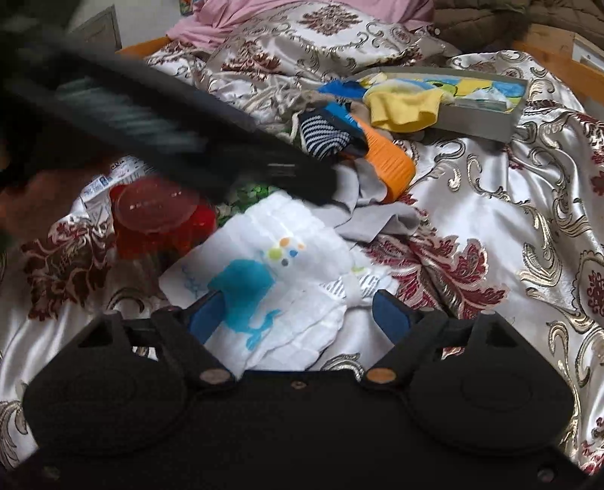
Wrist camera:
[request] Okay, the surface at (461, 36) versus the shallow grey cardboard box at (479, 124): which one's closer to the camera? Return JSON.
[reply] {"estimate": "shallow grey cardboard box at (479, 124)"}
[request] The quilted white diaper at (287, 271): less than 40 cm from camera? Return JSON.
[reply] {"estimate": true}
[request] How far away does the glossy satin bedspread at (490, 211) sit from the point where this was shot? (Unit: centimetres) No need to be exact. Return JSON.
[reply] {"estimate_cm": 23}
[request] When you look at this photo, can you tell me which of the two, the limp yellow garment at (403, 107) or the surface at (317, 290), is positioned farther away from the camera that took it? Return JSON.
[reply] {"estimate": "limp yellow garment at (403, 107)"}
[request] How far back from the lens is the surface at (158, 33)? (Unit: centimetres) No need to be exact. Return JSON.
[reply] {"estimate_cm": 106}
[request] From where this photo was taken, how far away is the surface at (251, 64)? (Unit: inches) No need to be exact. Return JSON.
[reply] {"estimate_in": 23}
